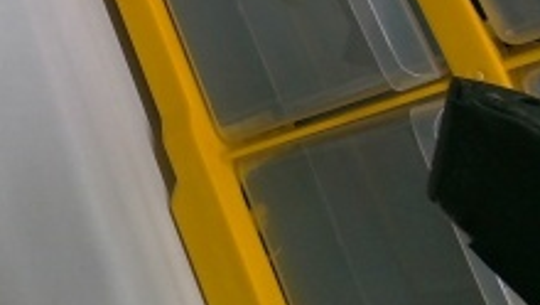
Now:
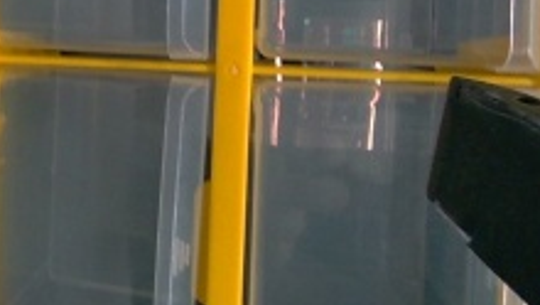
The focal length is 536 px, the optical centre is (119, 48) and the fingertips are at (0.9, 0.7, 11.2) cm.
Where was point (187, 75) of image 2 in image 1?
[427, 100]
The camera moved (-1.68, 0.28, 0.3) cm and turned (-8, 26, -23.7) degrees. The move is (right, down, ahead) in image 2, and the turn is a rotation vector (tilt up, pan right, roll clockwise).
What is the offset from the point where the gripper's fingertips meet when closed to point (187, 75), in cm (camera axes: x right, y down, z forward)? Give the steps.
Match in image 1: (427, 100)
Lens distortion: small
Corrected for the turn = (427, 100) rotated by (8, -26, 23.7) degrees = (134, 81)
Shift in x = 134 - 187 = -53 px
Pixels from centre = 134 - 119 = 15 px
Depth = (focal length * move right - pixels from centre * move ahead) / shift = (536 * (-1.68) - 15 * 0.3) / (-53) = (-900.48 - 4.5) / (-53) = -904.98 / (-53) = 17.1 cm
Right of the camera = (x - centre x) * depth / focal length = (187 - 119) * 17.1 / 536 = 2.2 cm
Down from the camera = (y - centre y) * depth / focal length = (75 - 48) * 17.1 / 536 = 0.9 cm
Offset = (right, down, depth) - fingertips = (2.2, 0.9, 17.1) - (0.9, 0.7, 11.2) = (1.3, 0.2, 5.9) cm
Between the fingers? no
